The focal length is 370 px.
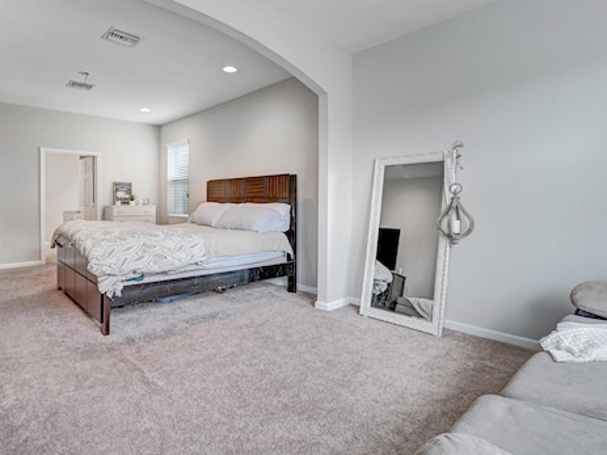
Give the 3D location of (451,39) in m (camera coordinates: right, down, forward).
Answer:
(1.25, -1.60, 3.25)

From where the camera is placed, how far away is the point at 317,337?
3.01m

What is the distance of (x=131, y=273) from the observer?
2.97m

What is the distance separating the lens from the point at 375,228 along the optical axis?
3708 millimetres

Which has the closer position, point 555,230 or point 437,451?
point 437,451

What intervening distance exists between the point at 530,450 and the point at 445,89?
291 cm

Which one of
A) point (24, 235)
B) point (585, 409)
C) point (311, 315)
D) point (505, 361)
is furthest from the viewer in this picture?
point (24, 235)

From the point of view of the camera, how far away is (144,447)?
62.5 inches

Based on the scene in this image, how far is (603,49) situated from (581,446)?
2634 millimetres

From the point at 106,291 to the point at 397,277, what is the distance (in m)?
2.56

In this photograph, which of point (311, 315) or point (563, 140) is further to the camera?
point (311, 315)

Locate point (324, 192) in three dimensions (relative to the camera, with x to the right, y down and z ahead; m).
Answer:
(0.20, -0.36, 3.80)

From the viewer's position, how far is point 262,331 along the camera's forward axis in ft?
10.2

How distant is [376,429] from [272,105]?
407 centimetres

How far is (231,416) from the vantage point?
186cm

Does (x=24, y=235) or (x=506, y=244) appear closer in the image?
(x=506, y=244)

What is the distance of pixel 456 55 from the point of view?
10.6 feet

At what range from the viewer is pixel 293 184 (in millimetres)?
4491

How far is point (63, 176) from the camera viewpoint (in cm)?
829

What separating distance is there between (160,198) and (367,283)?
5.06 m

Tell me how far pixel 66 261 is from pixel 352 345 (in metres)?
3.25

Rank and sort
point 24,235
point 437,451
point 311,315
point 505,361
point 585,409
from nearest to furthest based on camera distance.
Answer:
point 437,451, point 585,409, point 505,361, point 311,315, point 24,235

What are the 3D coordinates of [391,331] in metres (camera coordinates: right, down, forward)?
(0.74, 0.89, 3.24)
